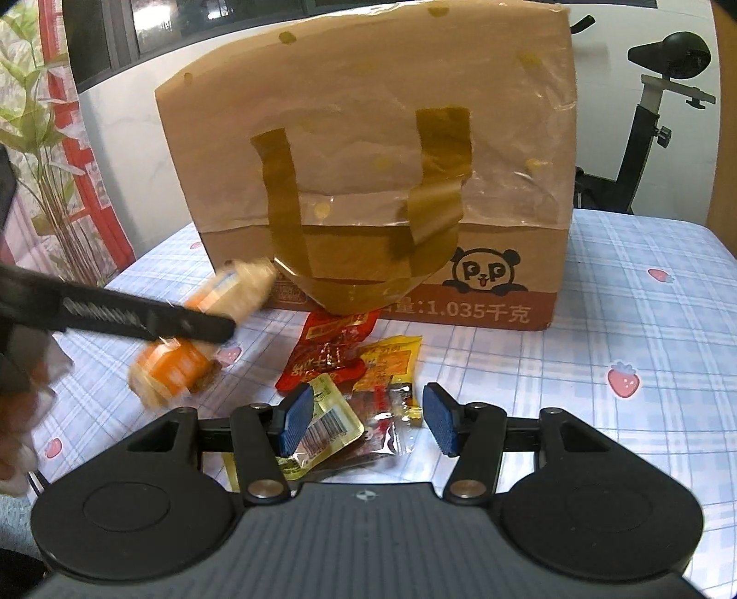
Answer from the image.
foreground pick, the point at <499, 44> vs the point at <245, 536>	point at <245, 536>
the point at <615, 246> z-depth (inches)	11.7
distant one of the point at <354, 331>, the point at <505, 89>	point at <354, 331>
